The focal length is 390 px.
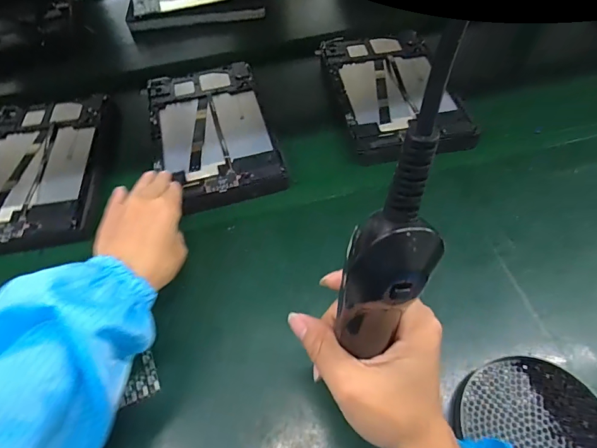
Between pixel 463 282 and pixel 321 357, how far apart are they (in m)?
0.221

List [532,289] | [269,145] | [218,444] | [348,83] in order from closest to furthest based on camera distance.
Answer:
[218,444], [532,289], [269,145], [348,83]

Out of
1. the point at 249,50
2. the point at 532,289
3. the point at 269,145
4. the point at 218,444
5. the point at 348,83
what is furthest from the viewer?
the point at 249,50

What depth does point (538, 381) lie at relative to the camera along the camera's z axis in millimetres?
318

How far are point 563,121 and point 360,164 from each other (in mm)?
288

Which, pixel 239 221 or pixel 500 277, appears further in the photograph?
pixel 239 221

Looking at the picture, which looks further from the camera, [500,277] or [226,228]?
[226,228]

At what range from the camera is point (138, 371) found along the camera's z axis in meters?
0.343

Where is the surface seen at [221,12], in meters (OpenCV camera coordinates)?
(-0.138, -0.379, 0.693)

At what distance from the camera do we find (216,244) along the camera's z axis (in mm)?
416

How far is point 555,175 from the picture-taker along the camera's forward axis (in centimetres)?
45.3

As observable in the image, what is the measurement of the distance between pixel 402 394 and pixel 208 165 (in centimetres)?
34.0

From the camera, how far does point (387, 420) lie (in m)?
0.214

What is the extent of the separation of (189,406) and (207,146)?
291 mm

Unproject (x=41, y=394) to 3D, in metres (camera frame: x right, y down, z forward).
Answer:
(-0.161, 0.107, 0.243)

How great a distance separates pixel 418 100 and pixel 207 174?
28.8cm

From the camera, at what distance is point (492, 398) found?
317 mm

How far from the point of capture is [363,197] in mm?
448

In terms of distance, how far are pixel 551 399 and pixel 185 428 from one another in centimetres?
30.1

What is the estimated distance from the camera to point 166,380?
0.343 meters

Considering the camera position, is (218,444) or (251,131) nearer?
(218,444)

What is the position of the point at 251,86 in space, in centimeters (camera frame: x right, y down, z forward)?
(-6.6, -19.2, 54.1)

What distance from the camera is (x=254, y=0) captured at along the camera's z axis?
2.268ft
